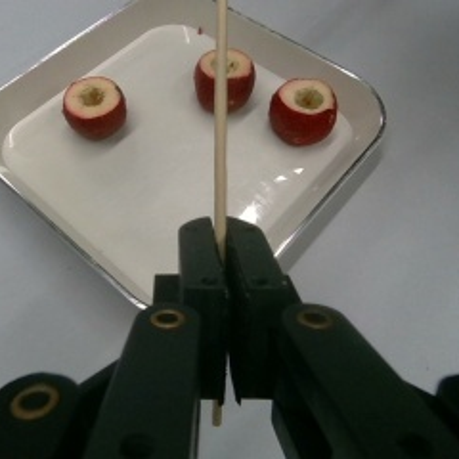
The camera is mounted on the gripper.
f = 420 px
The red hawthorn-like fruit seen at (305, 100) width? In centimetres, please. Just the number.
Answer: 2.8
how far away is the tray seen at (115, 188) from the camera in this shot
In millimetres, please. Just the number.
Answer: 189
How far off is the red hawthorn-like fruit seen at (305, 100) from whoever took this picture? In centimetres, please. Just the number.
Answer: 19.0
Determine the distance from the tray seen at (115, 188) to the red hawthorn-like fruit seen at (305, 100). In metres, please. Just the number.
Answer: 0.096
